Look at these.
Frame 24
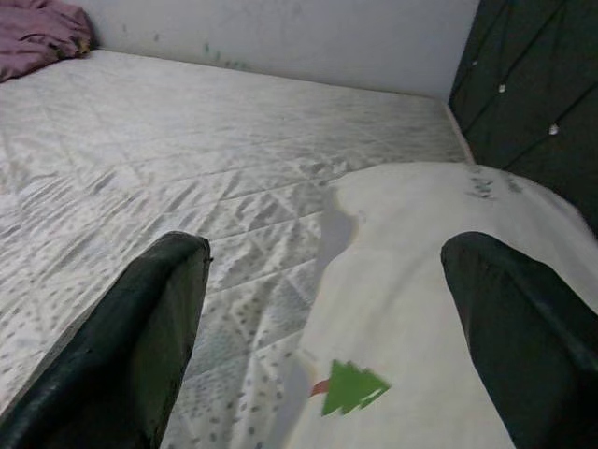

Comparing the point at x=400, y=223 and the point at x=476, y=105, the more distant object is the point at x=476, y=105.
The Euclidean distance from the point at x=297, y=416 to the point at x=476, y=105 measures 90.5 centimetres.
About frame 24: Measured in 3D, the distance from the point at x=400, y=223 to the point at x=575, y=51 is 42.9 centimetres.
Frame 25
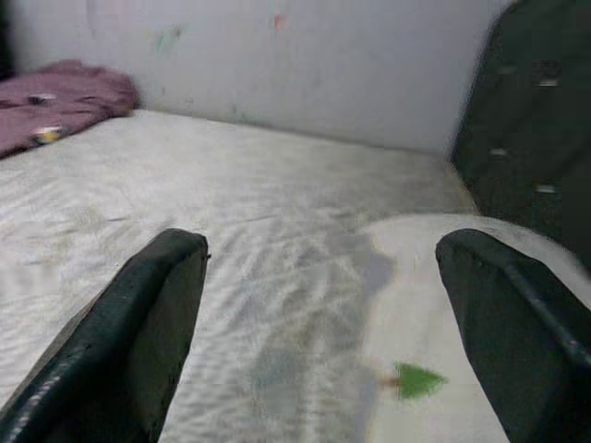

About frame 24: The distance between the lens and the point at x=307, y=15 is 119.4 centimetres.
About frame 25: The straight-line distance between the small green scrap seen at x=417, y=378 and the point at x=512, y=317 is 32.6 centimetres.
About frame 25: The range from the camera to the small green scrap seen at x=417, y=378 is 35.8 centimetres.
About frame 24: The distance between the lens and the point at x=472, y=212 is 38.6 centimetres.
